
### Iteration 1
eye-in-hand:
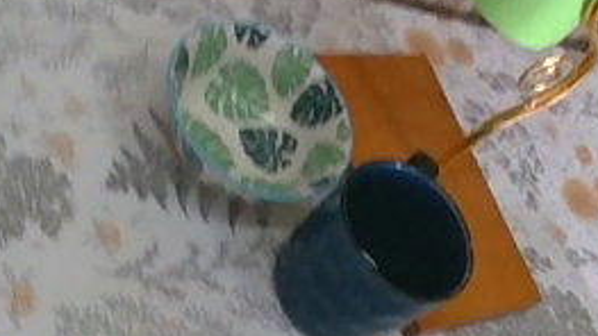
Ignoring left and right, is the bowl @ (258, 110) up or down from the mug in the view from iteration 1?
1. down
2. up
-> 2. up

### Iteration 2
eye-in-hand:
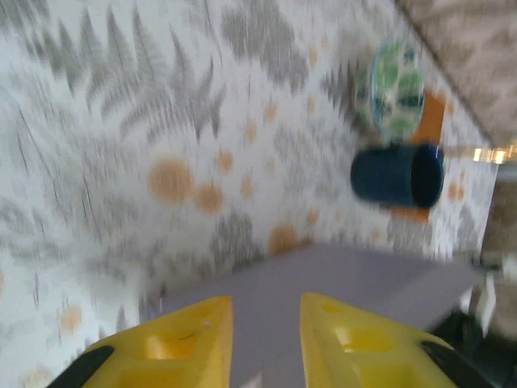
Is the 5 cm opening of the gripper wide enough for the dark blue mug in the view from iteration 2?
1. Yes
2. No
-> 2. No
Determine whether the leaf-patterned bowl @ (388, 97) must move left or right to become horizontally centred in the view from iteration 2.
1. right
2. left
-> 2. left
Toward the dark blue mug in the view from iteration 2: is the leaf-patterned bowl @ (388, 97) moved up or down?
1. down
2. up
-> 1. down
